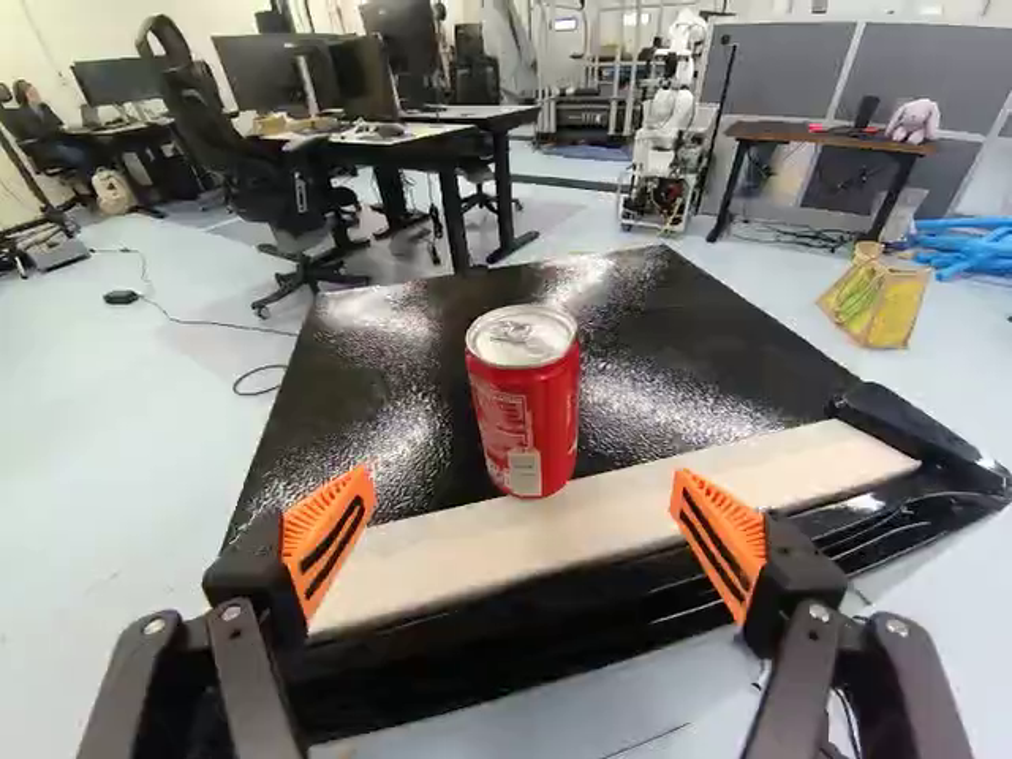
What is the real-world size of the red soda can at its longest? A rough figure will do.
Approx. 0.11 meters
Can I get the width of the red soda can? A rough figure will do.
Approx. 0.05 meters
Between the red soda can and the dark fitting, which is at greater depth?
The dark fitting
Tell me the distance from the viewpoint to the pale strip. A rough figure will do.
Approx. 0.21 meters
